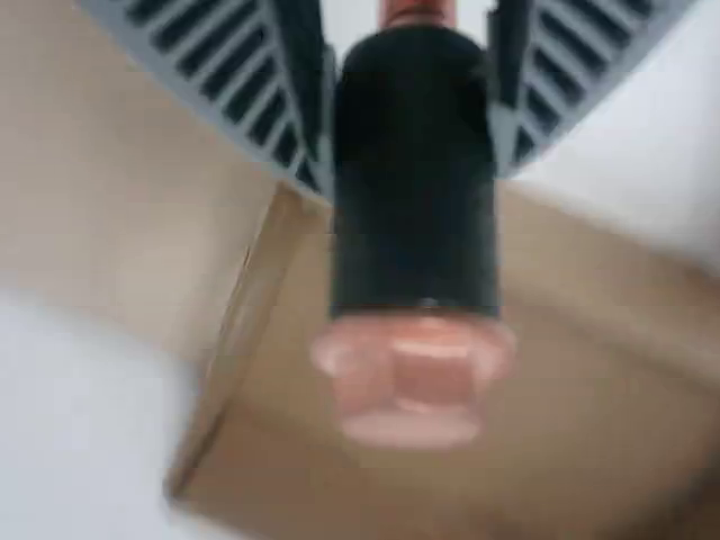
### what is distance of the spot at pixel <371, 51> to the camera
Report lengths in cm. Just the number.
9

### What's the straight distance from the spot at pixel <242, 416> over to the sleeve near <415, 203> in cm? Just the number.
26

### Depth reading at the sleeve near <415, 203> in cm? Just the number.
8

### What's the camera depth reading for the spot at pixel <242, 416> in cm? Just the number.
30

